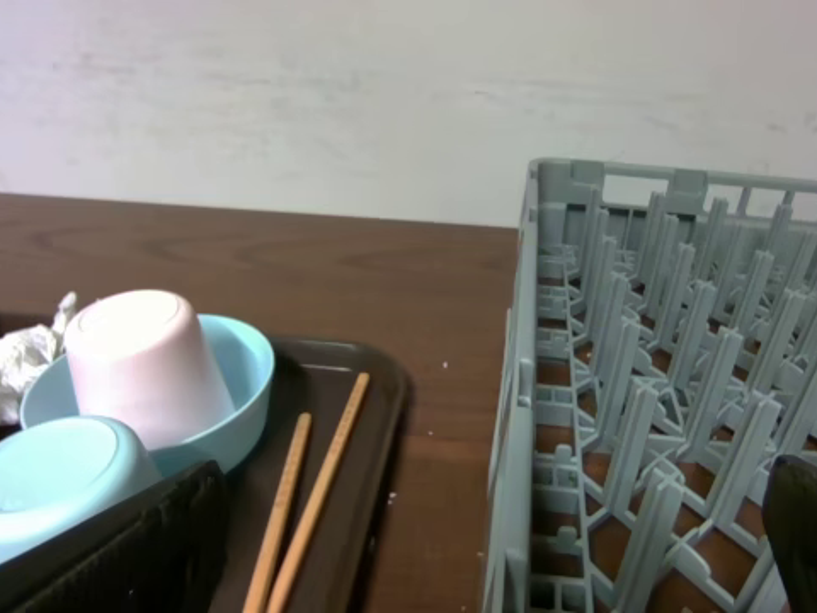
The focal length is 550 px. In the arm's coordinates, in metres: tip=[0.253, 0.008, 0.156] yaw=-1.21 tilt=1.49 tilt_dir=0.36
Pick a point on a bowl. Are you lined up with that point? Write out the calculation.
Bowl: pixel (242, 383)
Spot straight below the gripper: below the image
Gap right in the image ≈ -0.142 m
Gap up in the image ≈ 0.200 m
Image right, in the arm's axes = (cos(yaw), sin(yaw)) = (cos(-1.21), sin(-1.21)) = (0.353, -0.936)
Image up, in the arm's axes = (-sin(yaw), cos(yaw)) = (0.936, 0.353)
Move = gap right × image right + gap up × image up = -0.142 × (0.353, -0.936) + 0.200 × (0.936, 0.353) = (0.137, 0.204) m
Target = tip + move = (0.253, 0.008) + (0.137, 0.204) = (0.390, 0.212) m
Distance to move = √(0.137² + 0.204²) = 0.246 m
Lined up (within 0.02 m)? 0.246 ≥ 0.02, so no
